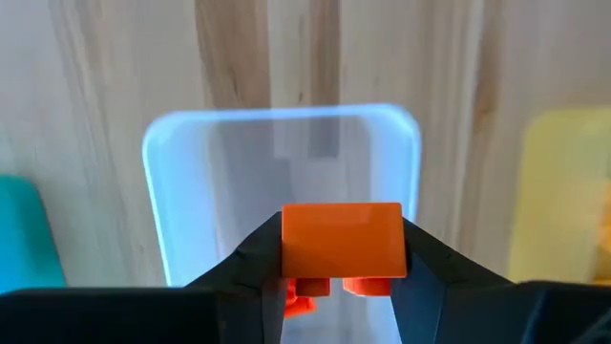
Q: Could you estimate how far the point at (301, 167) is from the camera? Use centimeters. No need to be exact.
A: 21 cm
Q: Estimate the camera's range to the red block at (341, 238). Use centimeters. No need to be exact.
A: 8 cm
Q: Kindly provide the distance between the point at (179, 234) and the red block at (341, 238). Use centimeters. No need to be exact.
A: 18 cm
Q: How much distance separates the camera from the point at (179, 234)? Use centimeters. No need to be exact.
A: 23 cm
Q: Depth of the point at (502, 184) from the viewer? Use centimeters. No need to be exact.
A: 22 cm
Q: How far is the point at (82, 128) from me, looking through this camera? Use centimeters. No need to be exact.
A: 21 cm
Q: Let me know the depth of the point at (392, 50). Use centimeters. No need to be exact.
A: 20 cm
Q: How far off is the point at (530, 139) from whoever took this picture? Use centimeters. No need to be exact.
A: 21 cm
